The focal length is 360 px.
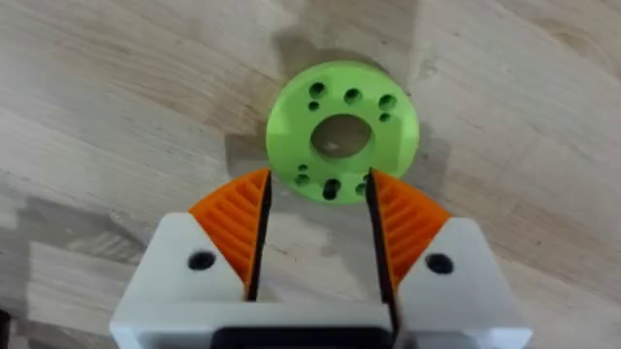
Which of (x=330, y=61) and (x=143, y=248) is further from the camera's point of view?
(x=143, y=248)

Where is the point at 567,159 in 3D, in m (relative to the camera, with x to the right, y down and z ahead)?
(0.175, -0.007, 0.246)

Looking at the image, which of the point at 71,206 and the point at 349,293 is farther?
the point at 349,293

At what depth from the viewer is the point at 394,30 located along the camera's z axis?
0.204 metres

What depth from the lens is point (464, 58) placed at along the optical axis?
212 millimetres

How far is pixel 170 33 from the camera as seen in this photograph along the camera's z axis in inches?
7.88

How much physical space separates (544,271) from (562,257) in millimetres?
18

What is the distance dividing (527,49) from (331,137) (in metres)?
0.128

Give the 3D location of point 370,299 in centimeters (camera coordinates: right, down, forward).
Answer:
(4.7, 11.1, 30.2)

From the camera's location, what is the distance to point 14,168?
0.236 m

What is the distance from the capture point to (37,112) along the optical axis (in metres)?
0.219

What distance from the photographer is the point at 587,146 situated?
0.794 feet

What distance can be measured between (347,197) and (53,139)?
0.192 meters

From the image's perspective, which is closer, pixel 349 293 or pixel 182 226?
pixel 182 226

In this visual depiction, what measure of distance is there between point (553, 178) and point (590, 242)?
77 mm

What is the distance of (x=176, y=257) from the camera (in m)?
0.114

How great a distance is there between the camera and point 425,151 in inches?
9.44

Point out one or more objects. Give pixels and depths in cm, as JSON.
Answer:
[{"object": "green disc", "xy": [342, 131], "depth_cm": 22.9}]
